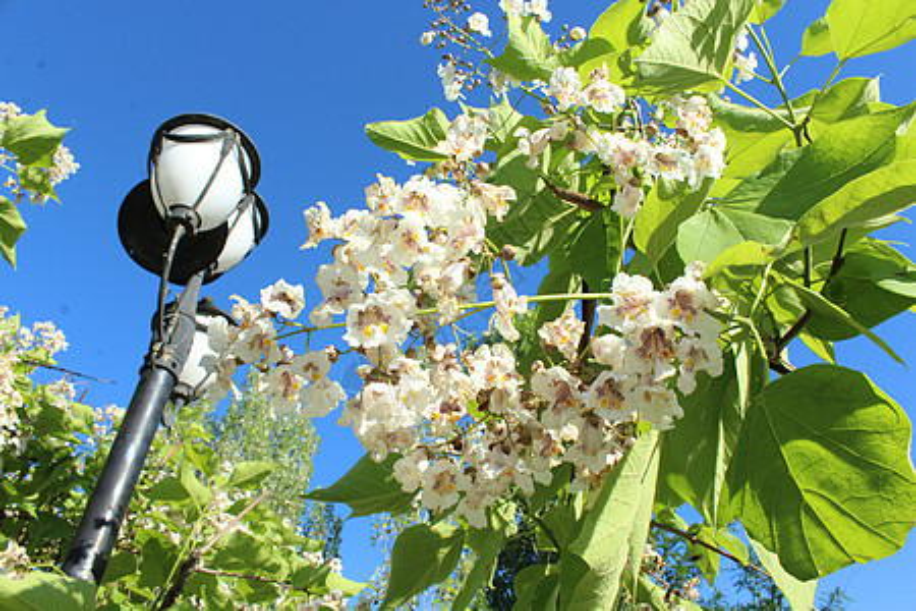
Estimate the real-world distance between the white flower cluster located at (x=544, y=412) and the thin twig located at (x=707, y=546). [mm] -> ~273 millimetres
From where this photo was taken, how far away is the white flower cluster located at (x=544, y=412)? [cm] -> ~53.2 centimetres
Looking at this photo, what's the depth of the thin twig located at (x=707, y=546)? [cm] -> ~70.7 centimetres
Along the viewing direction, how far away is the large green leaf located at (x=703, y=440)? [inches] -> ~21.4 inches
